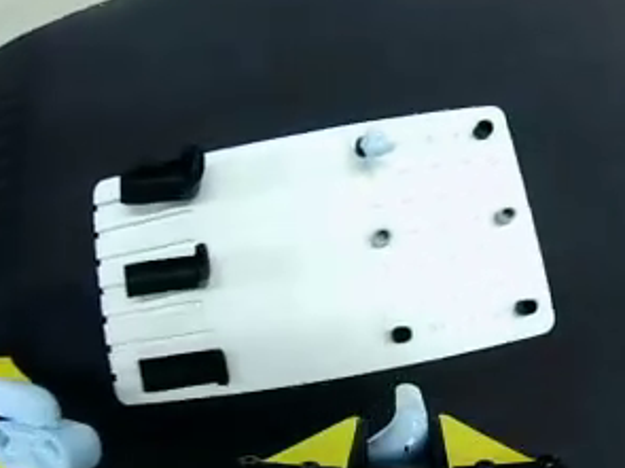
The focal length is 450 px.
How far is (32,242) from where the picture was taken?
312mm

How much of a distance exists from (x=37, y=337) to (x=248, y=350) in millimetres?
181

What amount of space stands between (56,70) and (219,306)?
27.4 cm

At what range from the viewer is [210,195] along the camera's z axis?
0.29 metres

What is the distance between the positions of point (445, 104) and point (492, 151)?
0.153 feet

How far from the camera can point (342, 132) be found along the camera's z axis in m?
0.29

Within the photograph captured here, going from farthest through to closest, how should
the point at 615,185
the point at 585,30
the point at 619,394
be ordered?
the point at 585,30 > the point at 615,185 > the point at 619,394

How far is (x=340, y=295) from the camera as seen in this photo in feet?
0.89

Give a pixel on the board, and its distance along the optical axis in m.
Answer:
[439, 278], 0.265 m

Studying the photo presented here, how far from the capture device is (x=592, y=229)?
26.0 centimetres

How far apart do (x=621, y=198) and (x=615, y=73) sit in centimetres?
10.8

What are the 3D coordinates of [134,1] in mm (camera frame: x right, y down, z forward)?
(-173, -210, 349)

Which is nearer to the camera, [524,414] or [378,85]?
[524,414]

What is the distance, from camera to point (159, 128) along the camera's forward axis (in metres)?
0.31

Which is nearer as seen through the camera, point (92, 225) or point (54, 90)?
point (92, 225)

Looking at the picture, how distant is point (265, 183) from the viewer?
29.1 cm

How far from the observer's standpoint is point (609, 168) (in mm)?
266

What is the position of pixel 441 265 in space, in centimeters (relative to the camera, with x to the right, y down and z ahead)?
(7.9, 1.9, 26.6)

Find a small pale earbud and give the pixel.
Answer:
(401,418)
